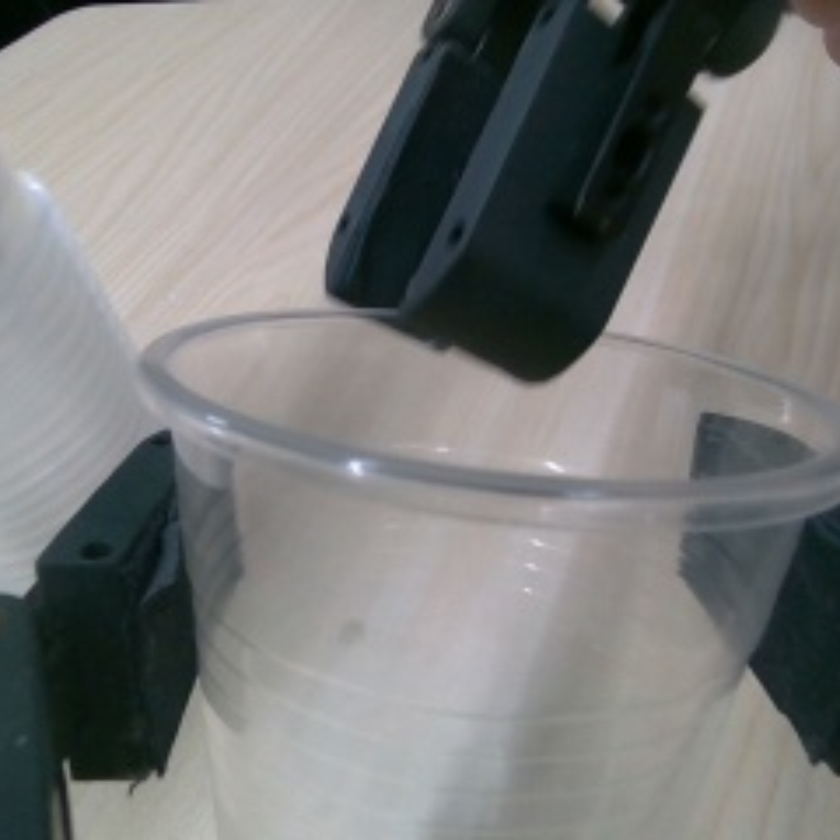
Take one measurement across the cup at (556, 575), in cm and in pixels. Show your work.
True span ~ 5.5 cm
Edge pixels: (194, 575), (782, 575)
Span in the image = 782 - 194 = 588 px
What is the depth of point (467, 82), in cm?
11.4
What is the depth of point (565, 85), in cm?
8.5
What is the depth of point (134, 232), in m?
0.325
